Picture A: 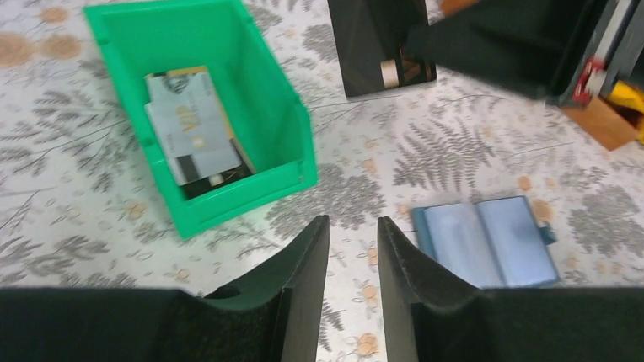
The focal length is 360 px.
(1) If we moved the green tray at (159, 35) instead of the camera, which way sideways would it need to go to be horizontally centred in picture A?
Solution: right
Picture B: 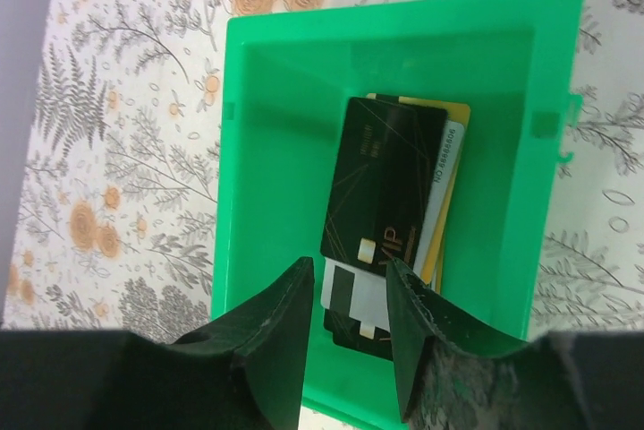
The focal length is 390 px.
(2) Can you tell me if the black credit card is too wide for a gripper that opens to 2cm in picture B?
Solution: yes
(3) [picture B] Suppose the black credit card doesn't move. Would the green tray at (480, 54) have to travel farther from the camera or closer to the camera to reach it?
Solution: farther
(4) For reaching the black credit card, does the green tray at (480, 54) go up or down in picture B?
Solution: down
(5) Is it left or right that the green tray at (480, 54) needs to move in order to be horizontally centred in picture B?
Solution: left
